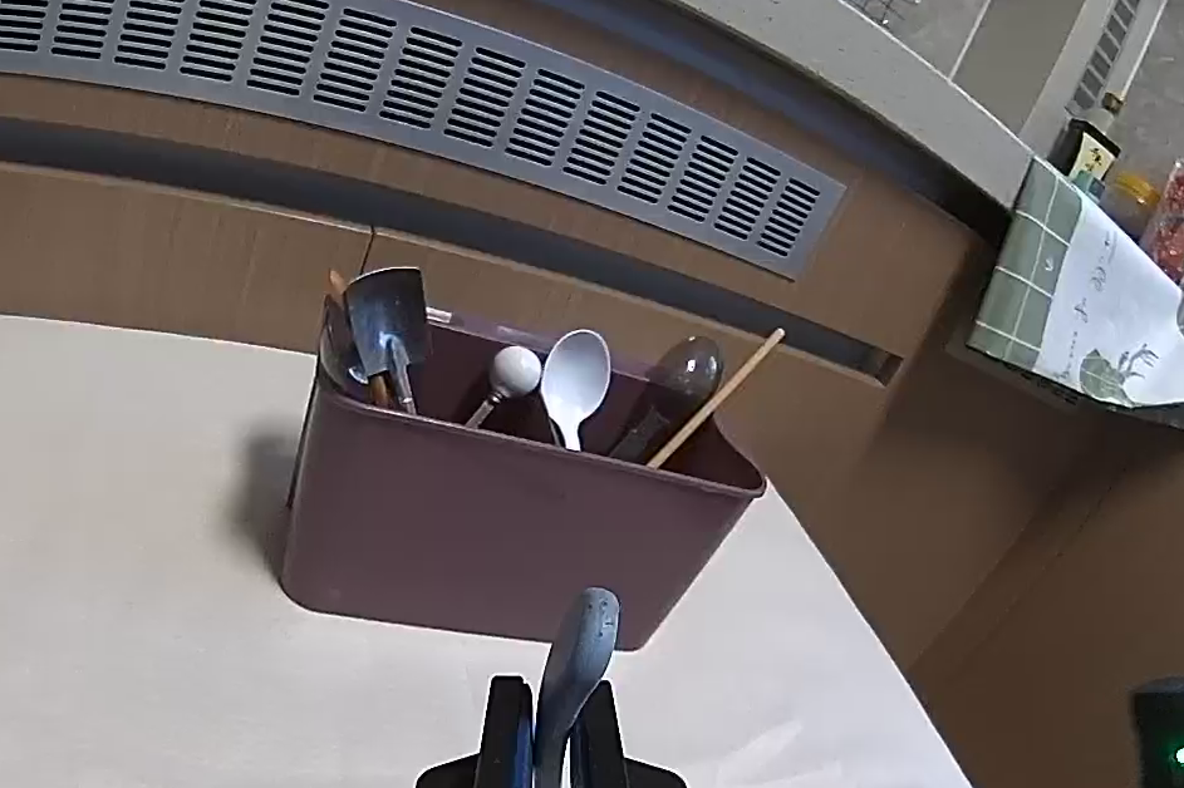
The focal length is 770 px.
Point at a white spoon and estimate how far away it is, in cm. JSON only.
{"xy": [580, 365], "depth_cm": 33.5}
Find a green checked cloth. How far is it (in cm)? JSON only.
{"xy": [1076, 308], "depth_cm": 55.9}
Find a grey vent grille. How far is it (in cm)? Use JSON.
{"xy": [119, 14], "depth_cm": 29.2}
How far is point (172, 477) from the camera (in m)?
0.333
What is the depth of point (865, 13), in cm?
91.8
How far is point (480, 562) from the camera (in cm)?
30.9
